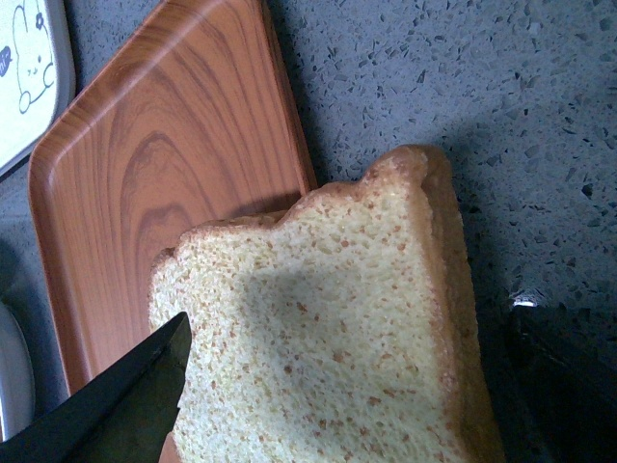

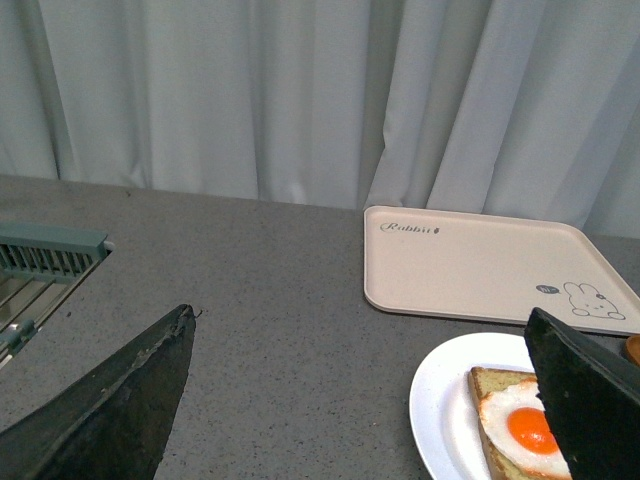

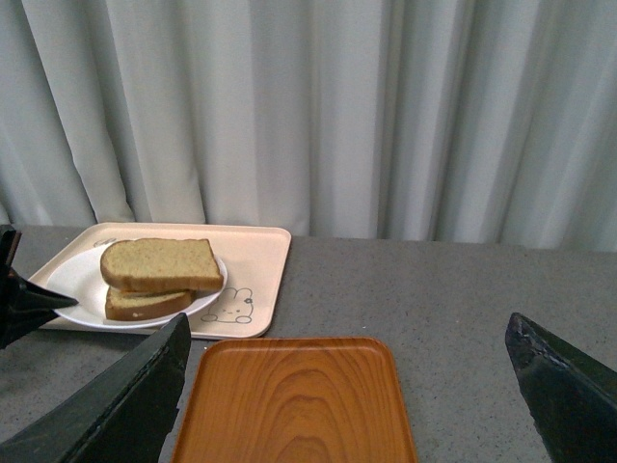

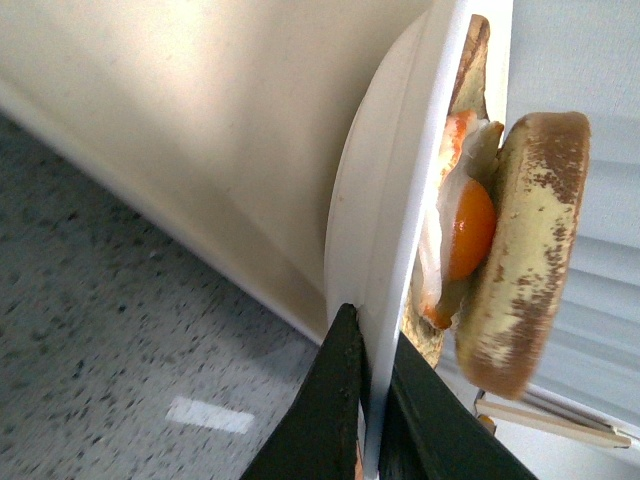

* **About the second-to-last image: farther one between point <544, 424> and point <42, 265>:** point <42, 265>
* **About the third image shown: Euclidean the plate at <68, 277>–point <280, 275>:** 30.6 cm
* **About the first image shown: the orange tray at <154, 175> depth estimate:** 18.3 cm
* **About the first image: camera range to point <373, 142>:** 11.8 cm
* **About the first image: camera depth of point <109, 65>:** 17.8 cm
